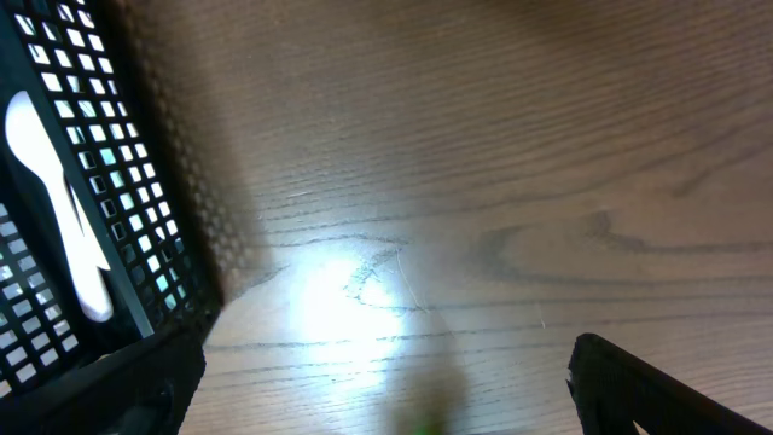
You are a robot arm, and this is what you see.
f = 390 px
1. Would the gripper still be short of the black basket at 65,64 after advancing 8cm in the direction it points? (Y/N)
Y.
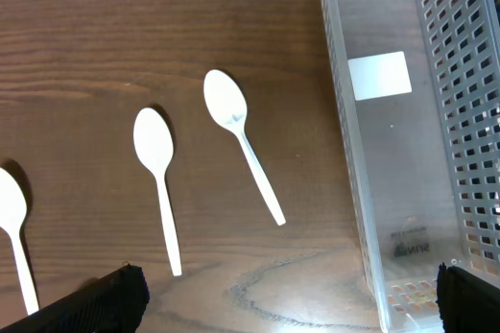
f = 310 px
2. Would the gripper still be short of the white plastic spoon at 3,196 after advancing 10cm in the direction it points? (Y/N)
Y.
